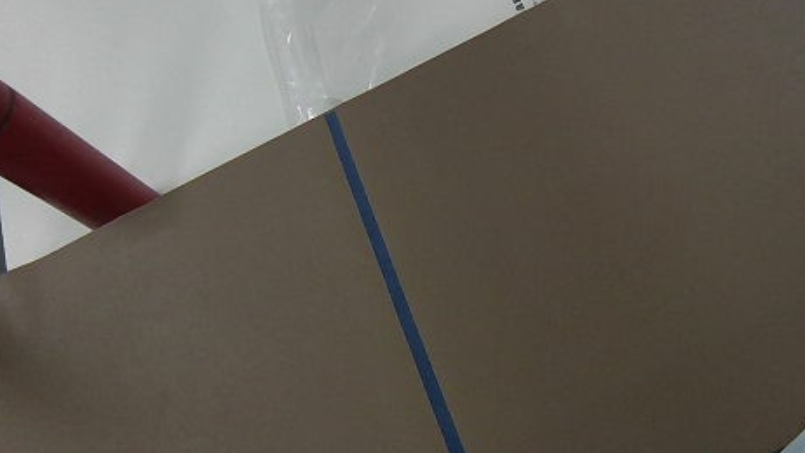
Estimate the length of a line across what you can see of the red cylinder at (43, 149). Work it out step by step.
Real span ≈ 5.5 cm
Opposite edges: (19, 185), (60, 126)
Apparent span = √((60 − 19)² + (185 − 126)²) = 72 px
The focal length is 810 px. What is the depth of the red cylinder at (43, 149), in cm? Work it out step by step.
Depth = focal length × real span ÷ apparent span = 810 × 5.5 ÷ 72 = 61.9 cm
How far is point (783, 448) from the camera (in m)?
0.496
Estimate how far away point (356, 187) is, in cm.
63.8
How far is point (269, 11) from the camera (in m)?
0.879
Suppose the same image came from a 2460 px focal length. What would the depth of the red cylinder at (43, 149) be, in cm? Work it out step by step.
Depth = focal length × real span ÷ apparent span = 2460 × 5.5 ÷ 72 = 187.9 cm
